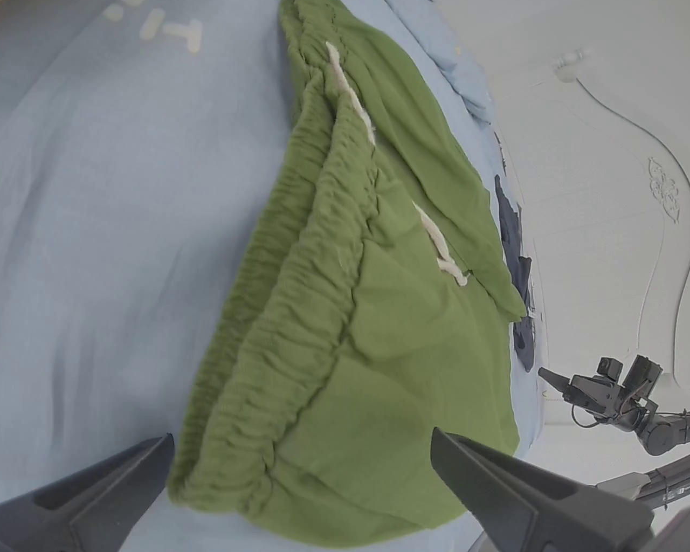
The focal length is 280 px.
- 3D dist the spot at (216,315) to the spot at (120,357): 4 centimetres
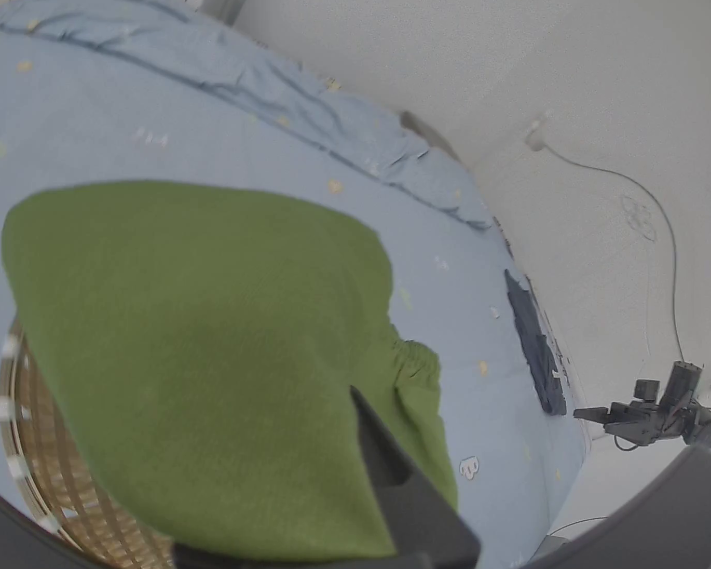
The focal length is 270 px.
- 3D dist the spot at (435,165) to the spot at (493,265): 39 centimetres
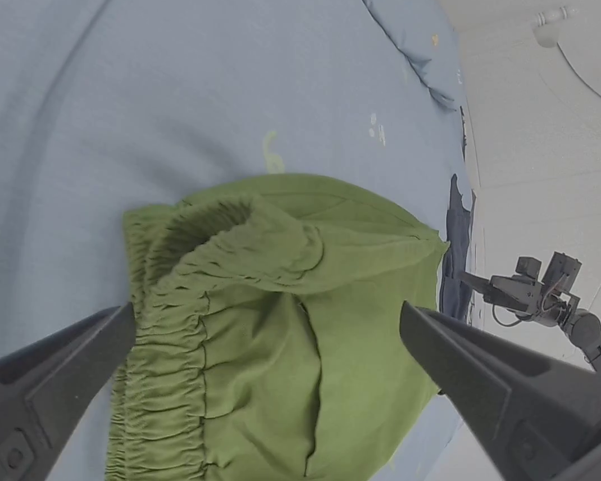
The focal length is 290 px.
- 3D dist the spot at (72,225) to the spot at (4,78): 7 centimetres
